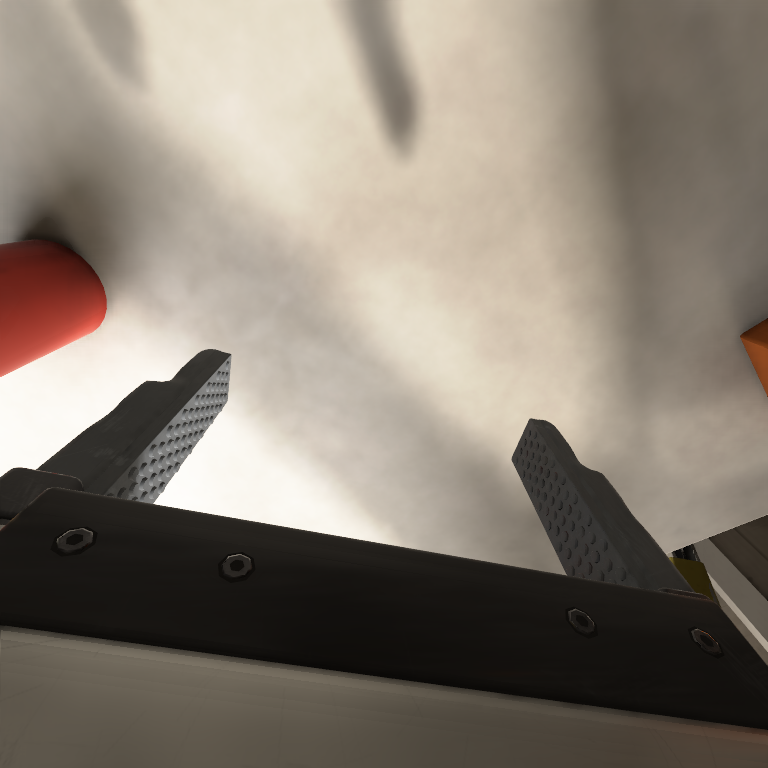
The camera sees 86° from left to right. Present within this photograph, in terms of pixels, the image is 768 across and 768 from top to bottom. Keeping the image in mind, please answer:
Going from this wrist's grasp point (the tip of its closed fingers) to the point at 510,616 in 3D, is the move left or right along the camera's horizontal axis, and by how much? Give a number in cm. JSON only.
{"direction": "right", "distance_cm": 1.9}

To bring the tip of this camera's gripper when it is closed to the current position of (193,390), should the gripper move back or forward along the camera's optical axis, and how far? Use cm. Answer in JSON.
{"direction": "back", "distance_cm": 3.7}

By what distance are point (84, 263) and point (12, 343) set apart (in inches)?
2.50

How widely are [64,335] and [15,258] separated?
0.037m

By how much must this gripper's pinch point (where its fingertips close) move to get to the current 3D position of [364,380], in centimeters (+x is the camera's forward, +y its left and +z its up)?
(8.7, 1.0, 1.2)

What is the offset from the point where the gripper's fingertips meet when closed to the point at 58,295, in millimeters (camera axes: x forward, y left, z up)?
(33, 147, 50)

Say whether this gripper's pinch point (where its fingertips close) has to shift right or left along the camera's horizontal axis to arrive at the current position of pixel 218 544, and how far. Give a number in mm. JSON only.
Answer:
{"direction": "left", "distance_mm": 22}

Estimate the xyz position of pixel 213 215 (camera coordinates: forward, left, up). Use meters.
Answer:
(0.200, 0.084, 0.083)

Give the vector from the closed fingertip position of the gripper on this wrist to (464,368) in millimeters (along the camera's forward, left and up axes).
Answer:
(84, -48, 19)

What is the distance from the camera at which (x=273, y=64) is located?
175 mm

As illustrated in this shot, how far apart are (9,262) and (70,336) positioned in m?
0.040

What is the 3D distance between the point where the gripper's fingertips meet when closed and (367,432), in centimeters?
10.5

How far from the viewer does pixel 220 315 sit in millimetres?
222

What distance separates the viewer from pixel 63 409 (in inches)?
9.67

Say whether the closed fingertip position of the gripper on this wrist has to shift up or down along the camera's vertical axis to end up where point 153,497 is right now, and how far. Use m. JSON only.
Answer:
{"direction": "down", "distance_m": 0.018}

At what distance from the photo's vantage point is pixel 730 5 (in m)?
0.168

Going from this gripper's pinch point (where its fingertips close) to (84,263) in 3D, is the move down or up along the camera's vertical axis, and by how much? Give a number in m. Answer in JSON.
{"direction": "up", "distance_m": 0.071}

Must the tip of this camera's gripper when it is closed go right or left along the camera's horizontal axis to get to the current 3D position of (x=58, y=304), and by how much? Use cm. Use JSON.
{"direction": "left", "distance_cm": 14.6}

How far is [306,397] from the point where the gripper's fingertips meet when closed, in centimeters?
10.2

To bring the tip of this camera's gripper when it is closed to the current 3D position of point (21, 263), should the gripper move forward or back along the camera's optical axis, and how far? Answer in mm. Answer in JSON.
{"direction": "forward", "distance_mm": 23}
